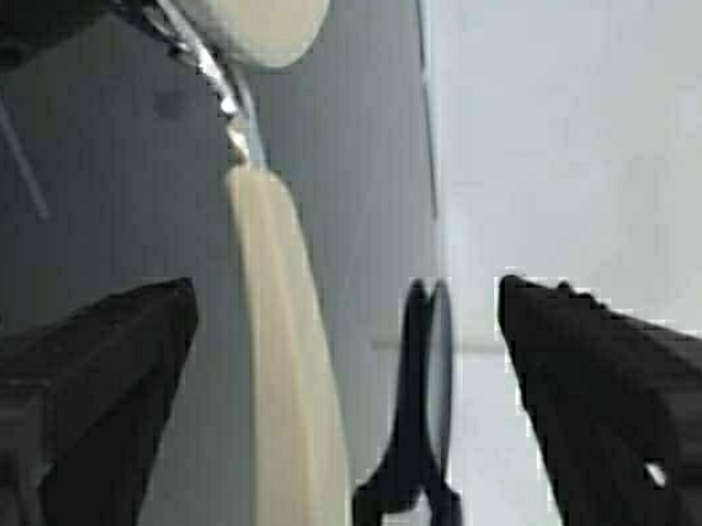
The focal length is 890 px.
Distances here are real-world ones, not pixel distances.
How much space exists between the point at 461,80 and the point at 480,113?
0.110ft

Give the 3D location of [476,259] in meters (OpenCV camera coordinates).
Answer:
(0.116, -0.004, 0.819)

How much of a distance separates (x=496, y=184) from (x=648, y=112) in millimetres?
142

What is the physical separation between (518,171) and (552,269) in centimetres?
9.6

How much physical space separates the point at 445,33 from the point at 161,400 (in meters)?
0.695

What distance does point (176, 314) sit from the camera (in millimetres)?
113

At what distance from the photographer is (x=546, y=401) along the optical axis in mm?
124

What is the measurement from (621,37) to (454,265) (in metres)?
0.246

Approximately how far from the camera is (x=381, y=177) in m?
0.524

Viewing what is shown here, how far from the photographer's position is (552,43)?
0.754m

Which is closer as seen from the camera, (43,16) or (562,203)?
(43,16)

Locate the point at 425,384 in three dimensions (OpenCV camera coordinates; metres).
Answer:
(0.058, 0.094, 0.688)

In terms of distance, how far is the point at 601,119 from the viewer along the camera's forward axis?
2.510ft

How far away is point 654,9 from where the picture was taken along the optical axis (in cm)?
72.7

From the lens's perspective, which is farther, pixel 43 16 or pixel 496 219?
pixel 496 219

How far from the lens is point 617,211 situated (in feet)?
2.560

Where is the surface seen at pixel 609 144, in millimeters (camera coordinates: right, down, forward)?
(224, -103, 768)

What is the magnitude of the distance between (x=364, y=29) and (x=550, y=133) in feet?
1.111

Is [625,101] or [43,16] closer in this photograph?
[43,16]

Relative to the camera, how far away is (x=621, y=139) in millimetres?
765

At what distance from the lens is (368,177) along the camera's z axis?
48.1 centimetres
